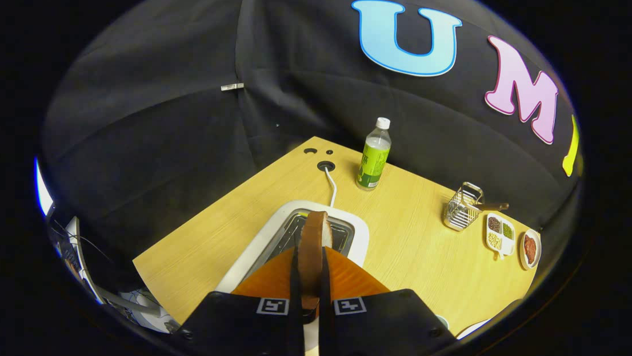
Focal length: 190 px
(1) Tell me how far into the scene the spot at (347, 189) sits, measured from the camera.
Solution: The depth is 50.1 cm.
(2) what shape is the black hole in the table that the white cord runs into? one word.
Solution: round
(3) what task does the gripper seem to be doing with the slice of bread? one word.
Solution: toasting
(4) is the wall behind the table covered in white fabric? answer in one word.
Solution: no
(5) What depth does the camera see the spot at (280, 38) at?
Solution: Roughly 51.6 cm.
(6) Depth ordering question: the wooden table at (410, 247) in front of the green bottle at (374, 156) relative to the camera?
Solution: Yes.
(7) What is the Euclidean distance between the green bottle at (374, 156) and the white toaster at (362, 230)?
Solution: My estimate is 26.5 cm.
